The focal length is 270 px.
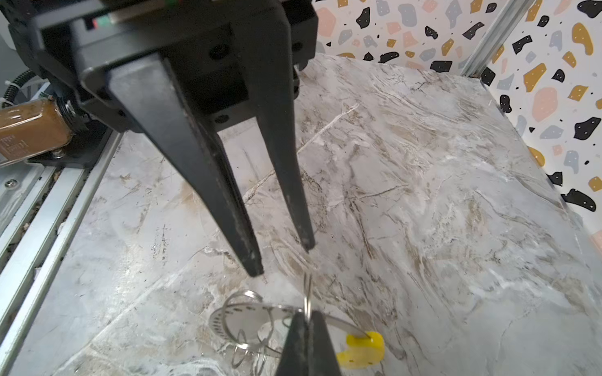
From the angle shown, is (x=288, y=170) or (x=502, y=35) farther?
(x=502, y=35)

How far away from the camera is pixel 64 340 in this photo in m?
0.25

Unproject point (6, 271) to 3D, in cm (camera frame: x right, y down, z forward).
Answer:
(-27.7, 7.3, 26.8)

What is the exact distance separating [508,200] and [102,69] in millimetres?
542

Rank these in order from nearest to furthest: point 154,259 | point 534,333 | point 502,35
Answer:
point 154,259 → point 534,333 → point 502,35

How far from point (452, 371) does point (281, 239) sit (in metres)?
0.22

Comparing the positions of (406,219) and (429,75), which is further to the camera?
(429,75)

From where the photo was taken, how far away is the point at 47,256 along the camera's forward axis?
0.29 m

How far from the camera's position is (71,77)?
10.1cm

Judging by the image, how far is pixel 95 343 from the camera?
9.89 inches

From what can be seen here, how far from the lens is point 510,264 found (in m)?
0.38

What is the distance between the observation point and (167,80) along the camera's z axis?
0.09 metres

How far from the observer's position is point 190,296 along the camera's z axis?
0.28 metres

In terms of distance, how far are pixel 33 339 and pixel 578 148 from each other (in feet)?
2.57

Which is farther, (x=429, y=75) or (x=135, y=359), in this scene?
(x=429, y=75)

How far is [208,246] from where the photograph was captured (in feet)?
1.03

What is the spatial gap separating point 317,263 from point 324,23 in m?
0.53

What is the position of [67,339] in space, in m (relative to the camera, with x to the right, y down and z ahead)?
(-0.203, 0.122, 0.250)

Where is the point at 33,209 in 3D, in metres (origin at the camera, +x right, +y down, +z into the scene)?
(-0.292, 0.021, 0.307)

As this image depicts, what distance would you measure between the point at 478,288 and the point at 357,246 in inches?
6.31

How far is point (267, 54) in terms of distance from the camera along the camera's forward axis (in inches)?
3.68

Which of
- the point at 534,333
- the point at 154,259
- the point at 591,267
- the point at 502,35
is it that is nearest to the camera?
the point at 154,259

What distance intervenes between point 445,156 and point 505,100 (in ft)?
0.99
